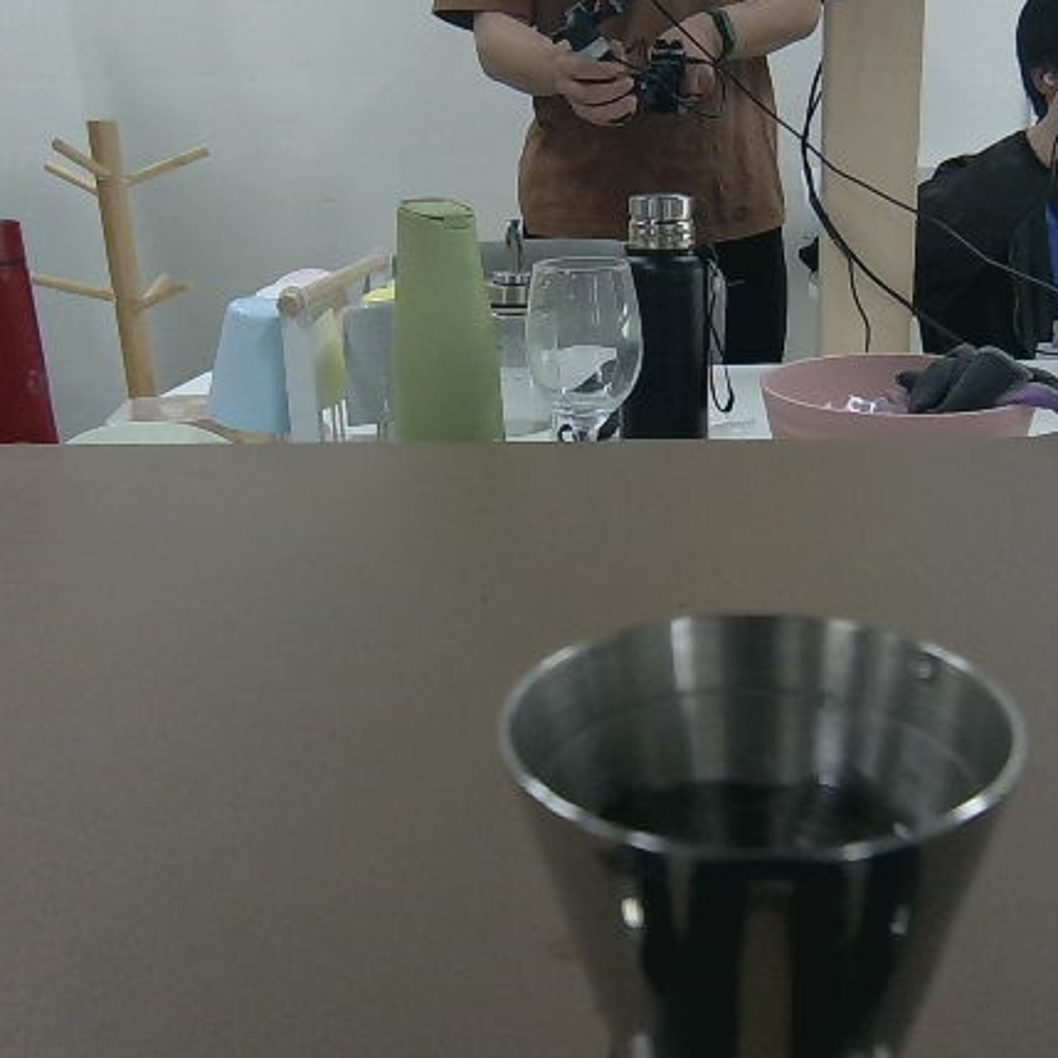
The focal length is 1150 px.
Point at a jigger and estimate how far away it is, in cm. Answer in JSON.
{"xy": [763, 792], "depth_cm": 20.4}
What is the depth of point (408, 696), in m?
0.380
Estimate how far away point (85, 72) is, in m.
2.383
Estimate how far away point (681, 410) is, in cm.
87.5
